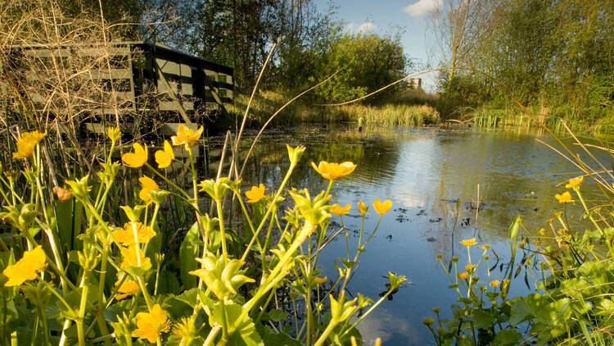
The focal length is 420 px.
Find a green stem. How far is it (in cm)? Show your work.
Location: (269, 210)
Opposite edges: (241, 260), (294, 163)
Apparent size = sqrt((294 - 241)^2 + (260 - 163)^2) = 111 px
Actual size ≈ 13.9 cm
Distance from the camera = focal length * actual size / apparent size = 420 * 13.9 / 111 = 52.6 cm
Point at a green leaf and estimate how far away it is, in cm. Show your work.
Location: (189, 257)
Opposite edges: (186, 289), (195, 222)
Apparent size = sqrt((195 - 186)^2 + (289 - 222)^2) = 68 px
Actual size ≈ 10.3 cm
Distance from the camera = focal length * actual size / apparent size = 420 * 10.3 / 68 = 63.6 cm
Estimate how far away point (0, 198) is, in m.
0.728
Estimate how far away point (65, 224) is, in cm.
66.4
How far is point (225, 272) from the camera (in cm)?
44.6
